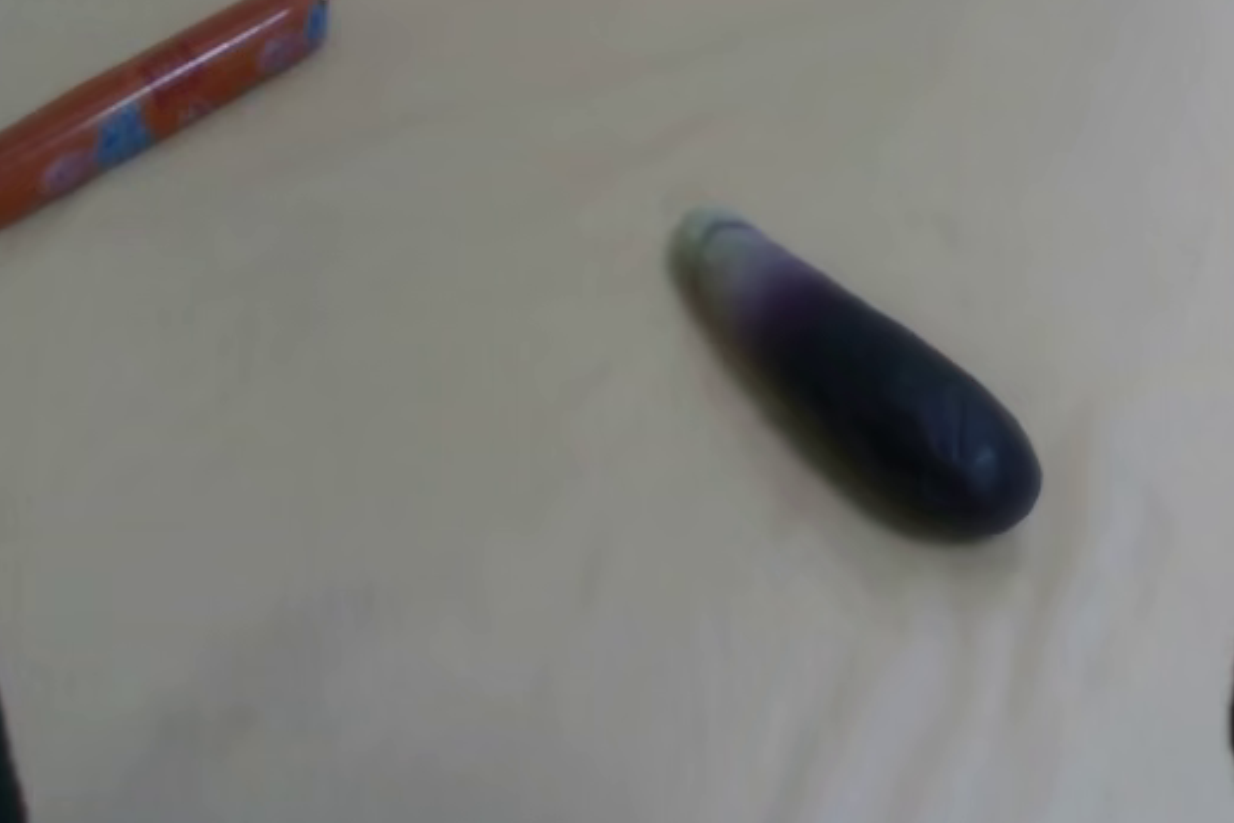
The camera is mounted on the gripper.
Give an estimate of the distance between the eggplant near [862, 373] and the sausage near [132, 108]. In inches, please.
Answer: Straight line: 11.4 inches.
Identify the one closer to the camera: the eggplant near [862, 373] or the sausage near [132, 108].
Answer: It looks like the eggplant is nearer.
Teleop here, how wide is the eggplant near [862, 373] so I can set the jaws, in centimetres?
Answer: I'd put it at 4.5 centimetres.
